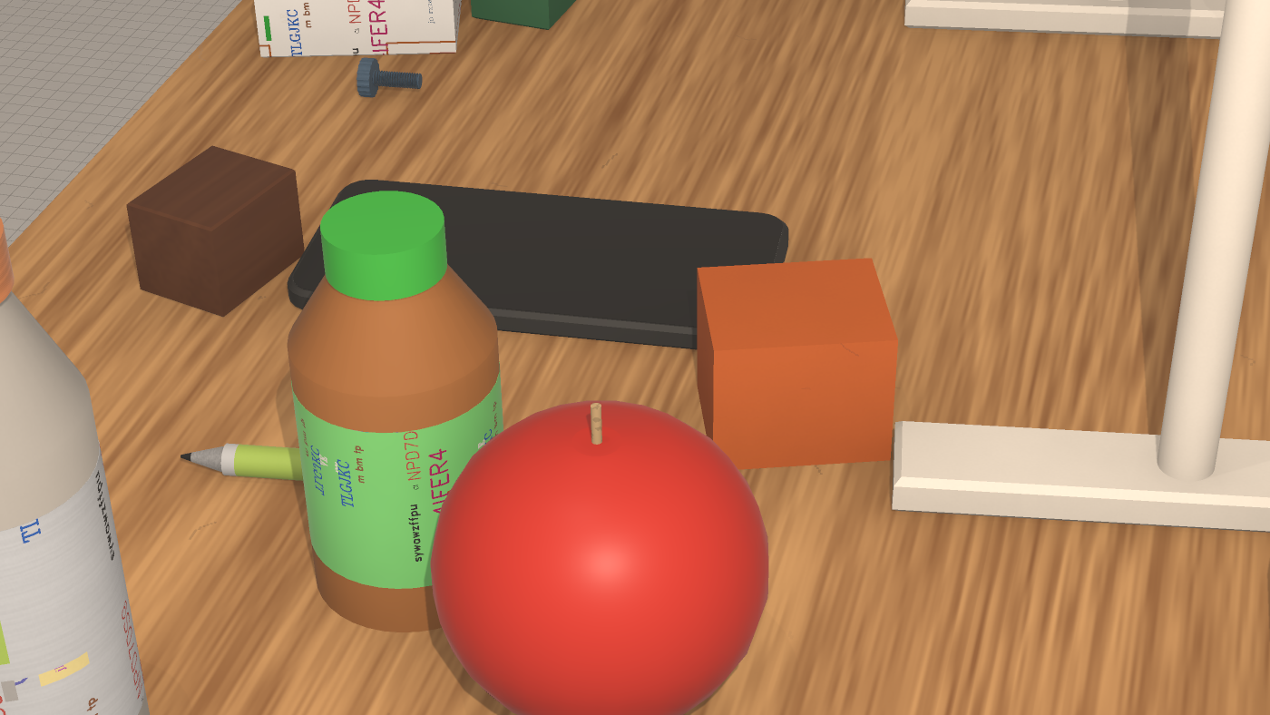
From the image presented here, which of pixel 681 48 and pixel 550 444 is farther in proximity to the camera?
pixel 681 48

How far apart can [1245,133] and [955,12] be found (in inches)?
12.65

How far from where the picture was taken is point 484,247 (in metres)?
0.72

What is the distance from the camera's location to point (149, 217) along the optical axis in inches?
27.43

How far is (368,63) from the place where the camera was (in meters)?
0.82

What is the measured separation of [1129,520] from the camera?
2.000ft

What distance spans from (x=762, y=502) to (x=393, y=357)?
134 mm

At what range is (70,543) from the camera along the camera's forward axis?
19.33 inches

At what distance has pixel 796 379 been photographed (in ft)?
2.03

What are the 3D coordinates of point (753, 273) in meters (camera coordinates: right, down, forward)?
(0.034, -0.024, 0.644)

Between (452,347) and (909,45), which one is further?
(909,45)

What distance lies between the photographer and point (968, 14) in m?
0.86

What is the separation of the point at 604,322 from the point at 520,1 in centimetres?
22.3

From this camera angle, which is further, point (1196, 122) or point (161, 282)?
point (1196, 122)

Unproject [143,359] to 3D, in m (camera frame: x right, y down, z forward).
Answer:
(-0.151, 0.001, 0.685)

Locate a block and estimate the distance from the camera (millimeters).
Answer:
(796, 363), 616 millimeters

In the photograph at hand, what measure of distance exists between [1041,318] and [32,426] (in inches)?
13.42

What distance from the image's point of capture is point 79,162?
2.07m
